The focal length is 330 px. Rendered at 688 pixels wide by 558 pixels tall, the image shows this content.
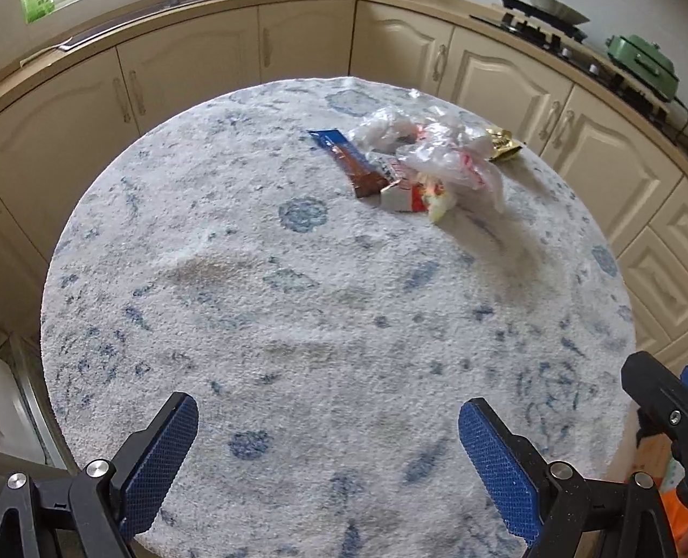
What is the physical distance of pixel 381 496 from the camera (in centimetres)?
14.8

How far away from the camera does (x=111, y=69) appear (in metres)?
0.540

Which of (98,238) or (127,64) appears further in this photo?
(127,64)

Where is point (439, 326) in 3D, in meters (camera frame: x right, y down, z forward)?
(0.064, 0.031, 0.214)

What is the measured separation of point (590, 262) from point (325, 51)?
1142mm

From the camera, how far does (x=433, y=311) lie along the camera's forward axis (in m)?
0.221

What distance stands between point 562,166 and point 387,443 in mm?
1027

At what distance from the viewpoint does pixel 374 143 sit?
29.8 cm

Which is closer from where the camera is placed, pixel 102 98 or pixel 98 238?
pixel 98 238

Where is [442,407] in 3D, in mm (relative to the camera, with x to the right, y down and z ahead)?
(59, 75, 181)

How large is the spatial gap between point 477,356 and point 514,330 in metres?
0.041

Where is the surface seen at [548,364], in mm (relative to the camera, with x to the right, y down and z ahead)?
(149, 58, 204)

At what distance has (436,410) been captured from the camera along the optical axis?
0.591 ft

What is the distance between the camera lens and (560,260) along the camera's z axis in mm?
266

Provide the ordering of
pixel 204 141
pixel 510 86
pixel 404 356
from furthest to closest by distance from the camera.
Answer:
pixel 510 86
pixel 204 141
pixel 404 356

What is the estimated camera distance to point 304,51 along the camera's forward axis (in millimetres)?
955

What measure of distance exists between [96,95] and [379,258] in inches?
32.41

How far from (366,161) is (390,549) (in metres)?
0.289

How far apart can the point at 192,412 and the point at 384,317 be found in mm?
138

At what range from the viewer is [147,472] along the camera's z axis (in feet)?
0.215

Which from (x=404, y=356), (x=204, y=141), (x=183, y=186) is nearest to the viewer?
(x=404, y=356)

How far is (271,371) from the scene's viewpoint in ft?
0.605

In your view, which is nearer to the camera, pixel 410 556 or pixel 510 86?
pixel 410 556
